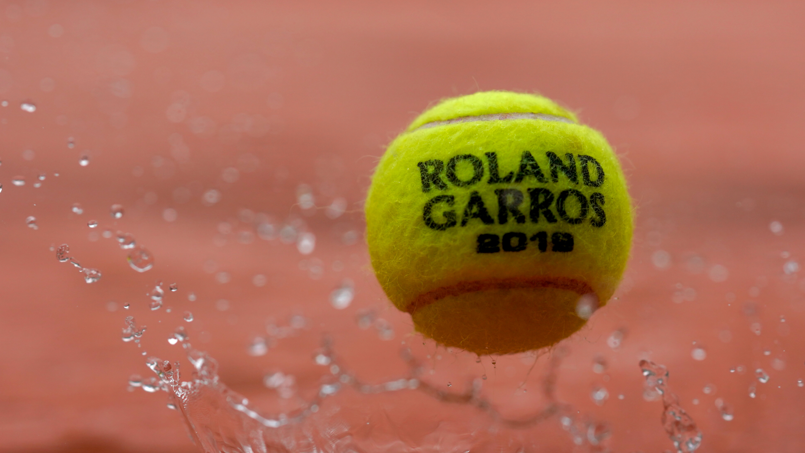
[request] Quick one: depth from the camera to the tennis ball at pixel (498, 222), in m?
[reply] 0.309 metres
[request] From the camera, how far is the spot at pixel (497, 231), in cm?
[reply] 30.9 centimetres
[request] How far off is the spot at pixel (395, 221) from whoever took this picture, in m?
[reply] 0.323 metres
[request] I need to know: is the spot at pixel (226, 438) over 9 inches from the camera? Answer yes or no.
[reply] Yes
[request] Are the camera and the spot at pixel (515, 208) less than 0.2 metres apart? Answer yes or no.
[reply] No
